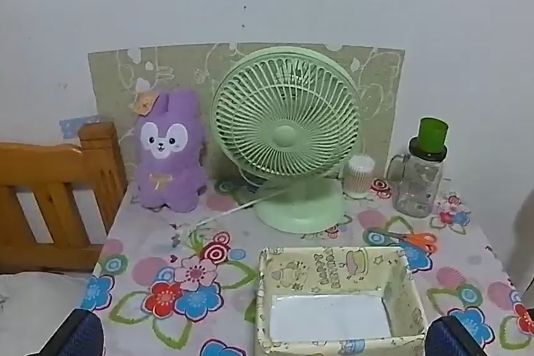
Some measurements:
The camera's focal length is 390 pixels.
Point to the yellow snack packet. yellow snack packet not visible
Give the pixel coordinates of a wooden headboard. (4, 196)
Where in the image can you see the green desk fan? (289, 139)
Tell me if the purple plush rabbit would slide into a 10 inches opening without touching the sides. yes
